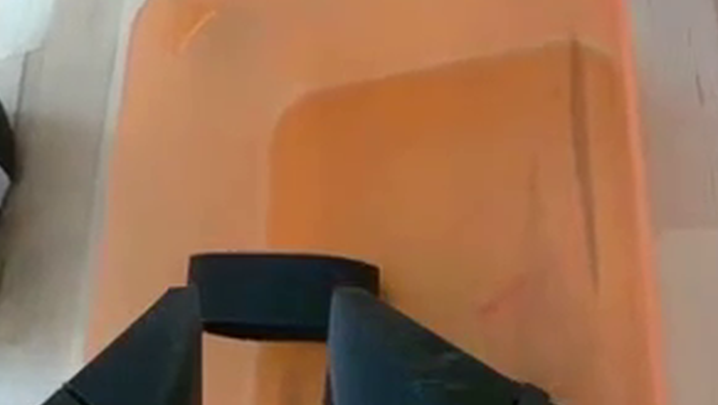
Operator: Depth estimate for the tray at (435, 176), please.
Robot: 24.2 cm
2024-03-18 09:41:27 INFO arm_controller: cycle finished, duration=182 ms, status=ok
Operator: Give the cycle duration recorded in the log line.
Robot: 182 ms
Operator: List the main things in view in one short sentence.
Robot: An orange plastic bin, a dark block-like object, black gripper fingers and a pale floor are in view.
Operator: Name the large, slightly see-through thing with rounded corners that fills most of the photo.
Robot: an orange plastic bin
Operator: How far is point (627, 82) from me, looking through this camera?
Robot: 22.4 cm
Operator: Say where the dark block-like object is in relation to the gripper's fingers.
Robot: between the fingertips
